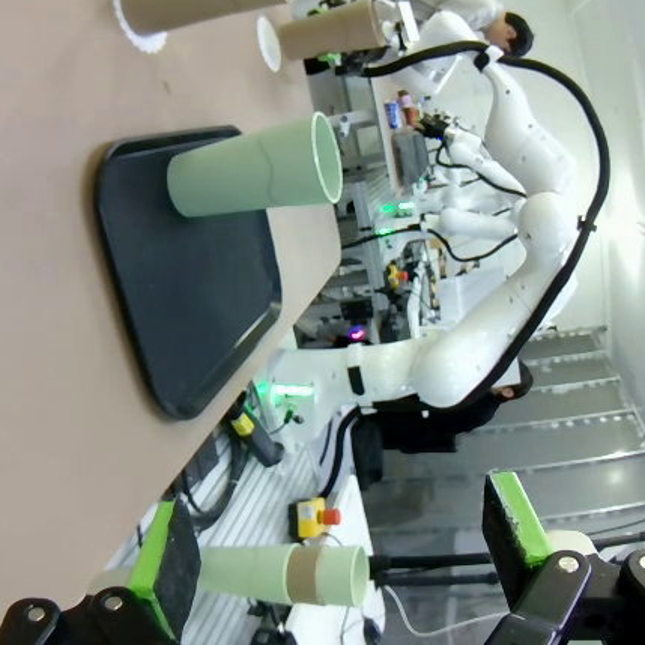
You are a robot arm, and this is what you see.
the mint cup located at (286,164) grip opening: 0.071 m
the mint cup located at (286,164) measured length: 0.171 m
